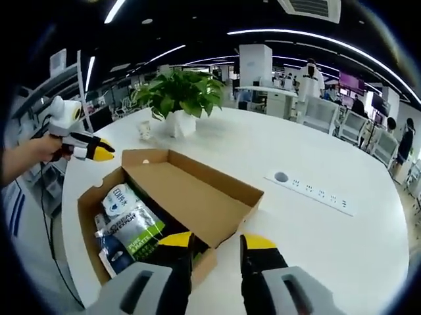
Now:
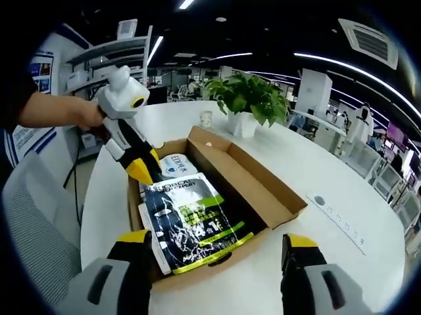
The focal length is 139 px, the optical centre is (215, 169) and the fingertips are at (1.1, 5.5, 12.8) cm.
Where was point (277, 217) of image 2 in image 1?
[228, 222]
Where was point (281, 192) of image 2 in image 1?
[233, 188]
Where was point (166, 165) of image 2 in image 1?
[109, 202]
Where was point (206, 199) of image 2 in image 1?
[148, 229]
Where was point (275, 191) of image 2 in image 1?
[227, 188]
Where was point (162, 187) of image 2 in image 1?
[109, 229]
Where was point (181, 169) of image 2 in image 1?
[122, 203]
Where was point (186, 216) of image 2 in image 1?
[135, 253]
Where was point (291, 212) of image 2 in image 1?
[249, 206]
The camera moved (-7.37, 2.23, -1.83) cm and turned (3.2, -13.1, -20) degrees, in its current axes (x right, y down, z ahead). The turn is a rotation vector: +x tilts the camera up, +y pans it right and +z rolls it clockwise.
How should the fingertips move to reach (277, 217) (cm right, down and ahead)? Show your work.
Same point in image 1: (228, 222)
Lens distortion: too large to triangulate
Depth ≈ 20.6 cm
Right of the camera ≈ 10.3 cm
Down from the camera ≈ 8.1 cm
Offset = (right, down, depth) - fingertips = (10.3, 8.1, 20.6) - (1.1, 5.5, 12.8) = (9.2, 2.6, 7.8) cm
Between the fingers? no
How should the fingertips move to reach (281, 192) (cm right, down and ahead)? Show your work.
Same point in image 1: (233, 188)
Lens distortion: too large to triangulate
Depth ≈ 29.7 cm
Right of the camera ≈ 15.3 cm
Down from the camera ≈ 5.4 cm
Offset = (right, down, depth) - fingertips = (15.3, 5.4, 29.7) - (1.1, 5.5, 12.8) = (14.2, -0.1, 16.9) cm
Between the fingers? no
